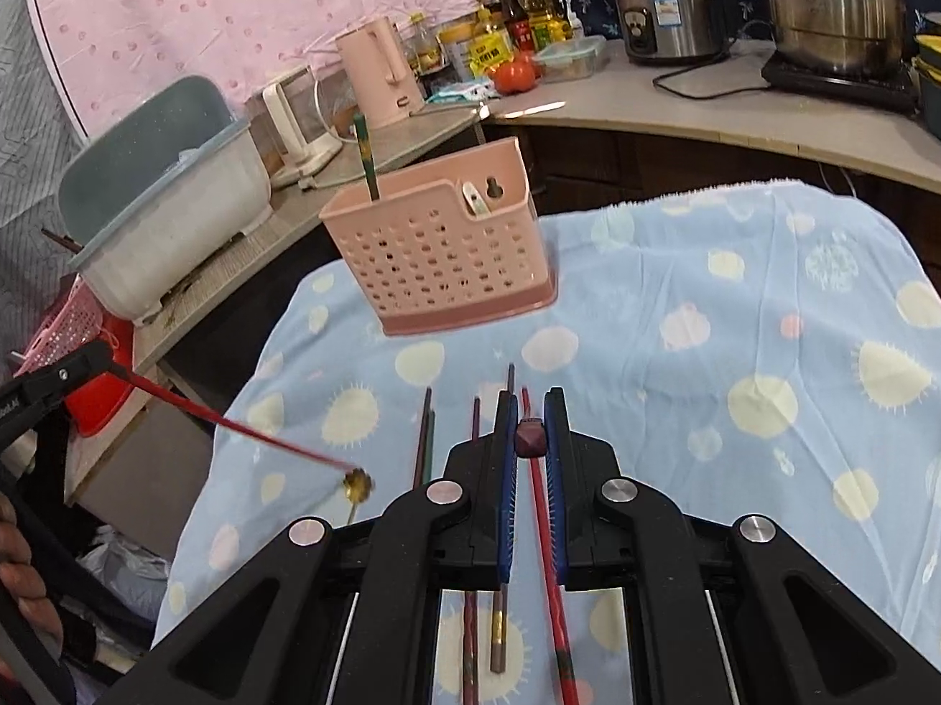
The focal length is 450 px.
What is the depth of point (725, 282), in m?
0.358
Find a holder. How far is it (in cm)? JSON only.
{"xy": [431, 265], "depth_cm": 38.9}
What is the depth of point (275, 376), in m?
0.438
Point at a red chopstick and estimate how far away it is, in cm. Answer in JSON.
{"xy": [563, 650], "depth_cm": 18.9}
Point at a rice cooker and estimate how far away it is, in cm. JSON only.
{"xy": [671, 12], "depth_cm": 73.6}
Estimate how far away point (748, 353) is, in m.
0.305
